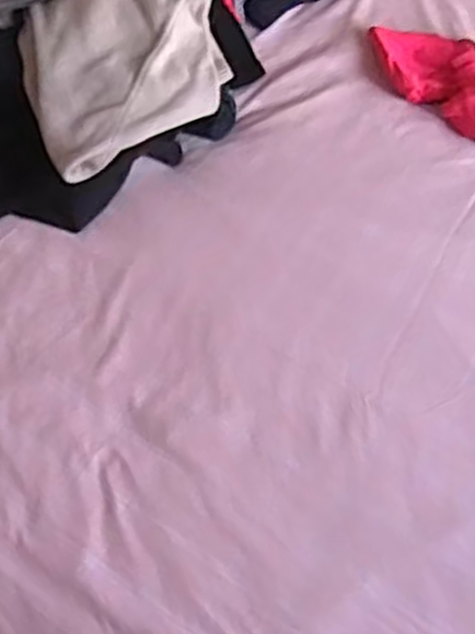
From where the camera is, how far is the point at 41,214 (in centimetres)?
112.7

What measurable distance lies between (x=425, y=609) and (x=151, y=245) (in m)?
0.554

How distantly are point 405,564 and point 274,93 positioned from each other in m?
0.728

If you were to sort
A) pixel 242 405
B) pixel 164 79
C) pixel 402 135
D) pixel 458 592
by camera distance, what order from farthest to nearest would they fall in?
pixel 402 135, pixel 164 79, pixel 242 405, pixel 458 592

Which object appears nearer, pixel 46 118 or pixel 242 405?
pixel 242 405

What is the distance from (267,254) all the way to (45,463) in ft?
1.287

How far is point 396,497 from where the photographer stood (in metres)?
0.959

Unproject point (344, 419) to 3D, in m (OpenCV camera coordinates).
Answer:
(0.127, 0.121, 0.998)

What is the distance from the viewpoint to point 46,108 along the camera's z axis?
113.6 cm

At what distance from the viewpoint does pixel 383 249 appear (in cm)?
112.0

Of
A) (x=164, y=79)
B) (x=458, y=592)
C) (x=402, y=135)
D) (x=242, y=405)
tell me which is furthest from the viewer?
(x=402, y=135)

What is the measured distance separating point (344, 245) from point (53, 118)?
1.465ft

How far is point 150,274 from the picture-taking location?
3.585 feet

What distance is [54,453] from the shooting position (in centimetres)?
96.0

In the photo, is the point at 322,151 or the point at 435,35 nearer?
the point at 322,151

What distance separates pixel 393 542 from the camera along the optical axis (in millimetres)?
935

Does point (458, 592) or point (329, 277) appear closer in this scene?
point (458, 592)

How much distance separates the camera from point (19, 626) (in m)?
0.858

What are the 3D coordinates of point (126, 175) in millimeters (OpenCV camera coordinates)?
(-160, -203, 1165)

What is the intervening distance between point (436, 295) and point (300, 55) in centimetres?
50.0

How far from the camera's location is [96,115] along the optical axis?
1.127 meters

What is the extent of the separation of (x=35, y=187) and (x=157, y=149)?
0.607ft

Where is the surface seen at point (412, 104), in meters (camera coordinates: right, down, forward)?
(0.280, -0.340, 1.286)
